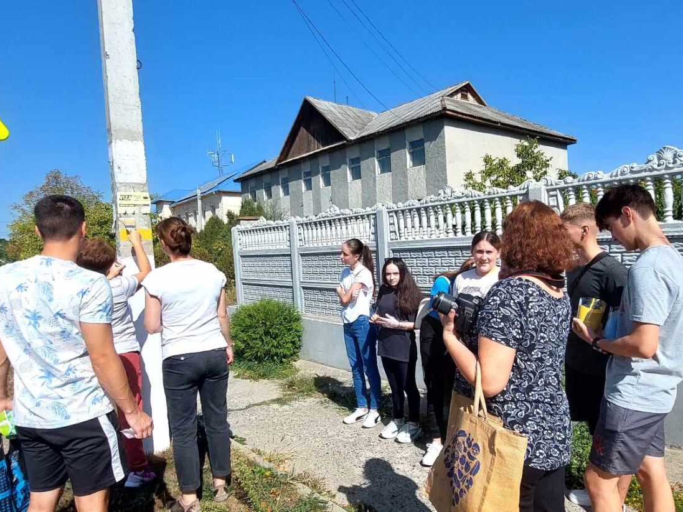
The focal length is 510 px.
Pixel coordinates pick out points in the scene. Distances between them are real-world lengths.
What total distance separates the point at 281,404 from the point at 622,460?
4065mm

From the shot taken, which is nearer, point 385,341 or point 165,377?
point 165,377

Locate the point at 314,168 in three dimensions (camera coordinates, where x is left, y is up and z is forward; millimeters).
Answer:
(1432, 4628, 27358)

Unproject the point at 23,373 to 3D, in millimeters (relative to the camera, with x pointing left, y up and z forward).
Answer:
(1315, -488, 2172)

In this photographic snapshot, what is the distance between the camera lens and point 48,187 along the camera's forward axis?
2230cm

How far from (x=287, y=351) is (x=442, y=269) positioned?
9.35ft

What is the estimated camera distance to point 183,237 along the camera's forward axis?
3200 mm

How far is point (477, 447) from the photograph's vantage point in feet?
5.93

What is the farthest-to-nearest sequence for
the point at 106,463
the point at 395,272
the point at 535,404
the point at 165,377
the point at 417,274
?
the point at 417,274 > the point at 395,272 > the point at 165,377 > the point at 106,463 > the point at 535,404

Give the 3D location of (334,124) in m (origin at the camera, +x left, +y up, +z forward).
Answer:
(0.35, 6.48, 25.30)

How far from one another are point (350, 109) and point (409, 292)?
25647 millimetres

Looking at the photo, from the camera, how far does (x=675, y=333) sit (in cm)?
214

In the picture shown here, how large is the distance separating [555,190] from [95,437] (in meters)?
3.96

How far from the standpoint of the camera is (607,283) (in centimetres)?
290

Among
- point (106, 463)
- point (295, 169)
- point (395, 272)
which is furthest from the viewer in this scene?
point (295, 169)

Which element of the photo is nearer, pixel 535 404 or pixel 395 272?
pixel 535 404

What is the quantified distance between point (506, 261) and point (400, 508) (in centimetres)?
213

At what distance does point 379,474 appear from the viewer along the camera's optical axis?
12.5ft

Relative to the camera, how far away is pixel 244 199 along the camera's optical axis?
31.7 m

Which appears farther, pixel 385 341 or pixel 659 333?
pixel 385 341

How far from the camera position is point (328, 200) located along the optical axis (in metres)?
26.6

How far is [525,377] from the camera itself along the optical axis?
1891 millimetres

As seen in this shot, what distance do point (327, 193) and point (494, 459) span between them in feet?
82.9
